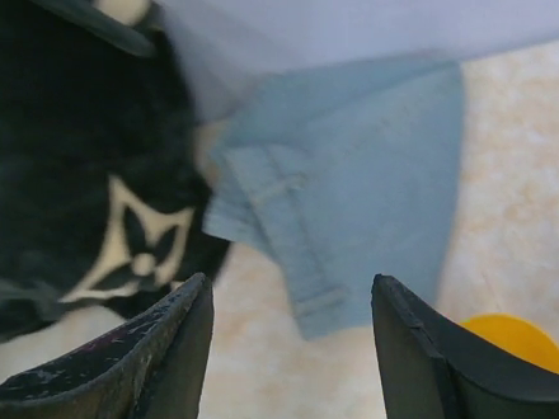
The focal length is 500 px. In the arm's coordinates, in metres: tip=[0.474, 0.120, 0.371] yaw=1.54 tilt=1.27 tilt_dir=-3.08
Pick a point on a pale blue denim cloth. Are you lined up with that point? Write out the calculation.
Pale blue denim cloth: at (337, 159)
Where the gripper would land, going straight down: (406, 371)
Offset right in the image ≈ -0.052 m
Offset up in the image ≈ 0.205 m
Image right, in the arm's axes = (cos(yaw), sin(yaw)) = (cos(1.54), sin(1.54)) = (0.031, 1.000)
Image up, in the arm's axes = (-sin(yaw), cos(yaw)) = (-1.000, 0.031)
Move = offset right · image right + offset up · image up = -0.052 · (0.031, 1.000) + 0.205 · (-1.000, 0.031) = (-0.207, -0.046) m
Goal = tip + move = (0.474, 0.120) + (-0.207, -0.046) = (0.267, 0.074) m
Length of the move = √((-0.207)² + (-0.046)²) = 0.212 m
Lined up (within 0.02 m)? 0.212 ≥ 0.02, so no
